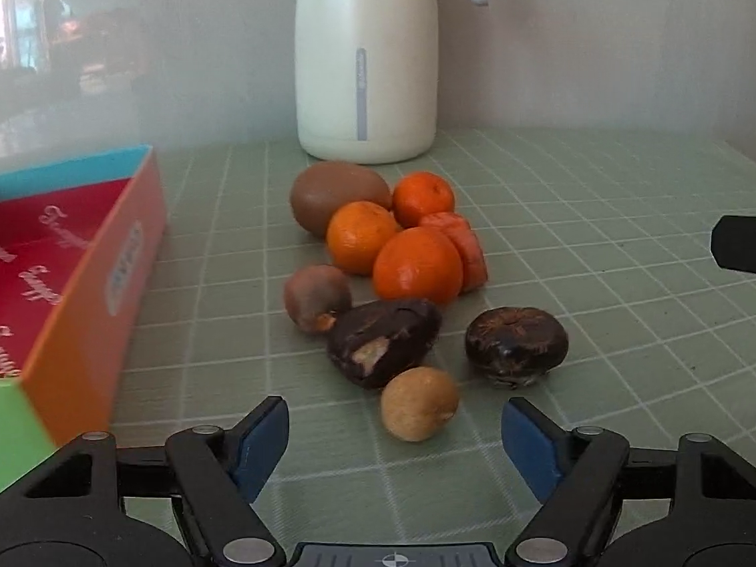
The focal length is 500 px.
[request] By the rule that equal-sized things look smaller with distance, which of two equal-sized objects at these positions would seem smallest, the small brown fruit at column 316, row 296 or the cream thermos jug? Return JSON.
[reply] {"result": "the cream thermos jug"}
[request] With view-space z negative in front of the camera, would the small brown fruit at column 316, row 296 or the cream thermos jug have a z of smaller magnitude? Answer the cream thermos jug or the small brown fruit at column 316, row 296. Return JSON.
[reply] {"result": "the small brown fruit"}
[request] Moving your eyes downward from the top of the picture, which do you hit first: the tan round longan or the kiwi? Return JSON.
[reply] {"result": "the kiwi"}
